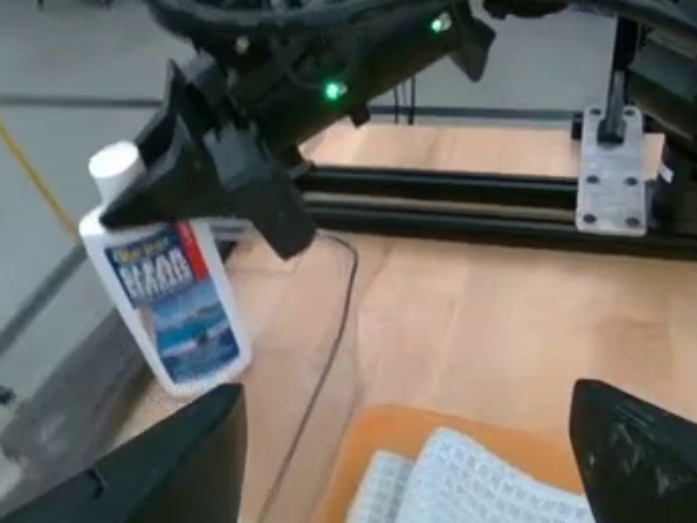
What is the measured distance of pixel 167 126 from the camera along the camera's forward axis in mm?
345

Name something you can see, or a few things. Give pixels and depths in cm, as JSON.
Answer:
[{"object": "blue label", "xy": [173, 292], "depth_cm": 38.5}]

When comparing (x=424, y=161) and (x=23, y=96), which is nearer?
(x=424, y=161)

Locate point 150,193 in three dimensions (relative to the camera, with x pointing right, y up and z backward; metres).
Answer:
(-0.099, 0.034, -0.329)

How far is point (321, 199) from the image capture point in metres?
0.58

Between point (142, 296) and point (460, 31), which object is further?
point (142, 296)

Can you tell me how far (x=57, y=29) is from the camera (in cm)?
366.0

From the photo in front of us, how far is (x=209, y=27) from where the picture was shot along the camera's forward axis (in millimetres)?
272

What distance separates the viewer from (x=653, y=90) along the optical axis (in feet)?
1.32

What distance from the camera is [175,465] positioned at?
0.245 feet

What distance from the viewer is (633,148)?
55.3 centimetres

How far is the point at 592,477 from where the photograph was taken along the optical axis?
98 mm

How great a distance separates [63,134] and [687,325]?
2717 millimetres

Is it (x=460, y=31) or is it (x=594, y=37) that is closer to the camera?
(x=460, y=31)

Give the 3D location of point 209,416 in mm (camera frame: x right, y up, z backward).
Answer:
(-19, -22, -90)

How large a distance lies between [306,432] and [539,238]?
23.4 cm

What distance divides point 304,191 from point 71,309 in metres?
1.48

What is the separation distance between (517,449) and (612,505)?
10.02 inches
